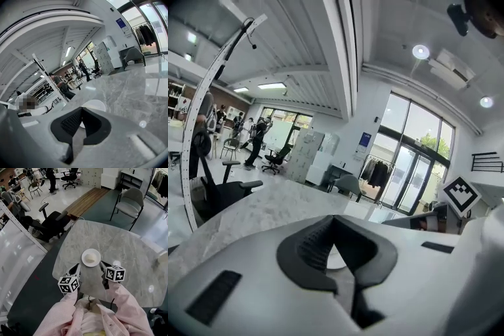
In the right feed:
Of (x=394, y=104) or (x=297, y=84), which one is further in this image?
(x=394, y=104)

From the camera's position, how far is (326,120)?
11.309 ft

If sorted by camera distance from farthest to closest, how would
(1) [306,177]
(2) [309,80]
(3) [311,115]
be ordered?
(3) [311,115], (1) [306,177], (2) [309,80]

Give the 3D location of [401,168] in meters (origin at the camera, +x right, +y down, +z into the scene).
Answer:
(2.401, 0.013, 3.312)

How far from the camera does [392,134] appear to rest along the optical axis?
3.269 m

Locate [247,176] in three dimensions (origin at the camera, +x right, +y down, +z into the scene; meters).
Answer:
(-2.264, 0.214, 2.036)

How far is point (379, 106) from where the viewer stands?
3140mm

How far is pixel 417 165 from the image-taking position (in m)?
3.205

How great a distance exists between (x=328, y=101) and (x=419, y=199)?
4.884 meters

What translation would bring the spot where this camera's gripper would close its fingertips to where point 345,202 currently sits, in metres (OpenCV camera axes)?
(0.053, 0.153, 0.454)

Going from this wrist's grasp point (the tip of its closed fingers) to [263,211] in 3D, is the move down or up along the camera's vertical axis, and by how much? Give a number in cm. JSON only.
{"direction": "down", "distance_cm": 7.7}

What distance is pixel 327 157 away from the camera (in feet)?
9.745

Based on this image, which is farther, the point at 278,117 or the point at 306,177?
the point at 278,117

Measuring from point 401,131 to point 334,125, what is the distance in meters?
2.501

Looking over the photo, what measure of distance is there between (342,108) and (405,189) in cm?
357.8

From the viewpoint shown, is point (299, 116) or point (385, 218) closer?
point (385, 218)

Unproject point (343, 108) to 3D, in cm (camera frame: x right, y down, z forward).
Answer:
(20.4, -168.4, 257.3)

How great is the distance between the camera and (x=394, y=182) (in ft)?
11.030

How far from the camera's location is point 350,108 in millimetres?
2726

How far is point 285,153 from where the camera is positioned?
328.0cm

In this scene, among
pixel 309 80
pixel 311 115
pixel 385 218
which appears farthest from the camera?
pixel 311 115

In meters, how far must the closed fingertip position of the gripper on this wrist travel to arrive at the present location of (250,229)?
0.226

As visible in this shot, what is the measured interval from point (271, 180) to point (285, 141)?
7.173 ft

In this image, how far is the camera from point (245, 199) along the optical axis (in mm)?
241

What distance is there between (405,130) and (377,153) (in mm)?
1499

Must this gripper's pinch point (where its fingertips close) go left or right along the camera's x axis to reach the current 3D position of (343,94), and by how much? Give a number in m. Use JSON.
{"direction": "right", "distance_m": 0.175}

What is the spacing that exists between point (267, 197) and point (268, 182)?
2.582m
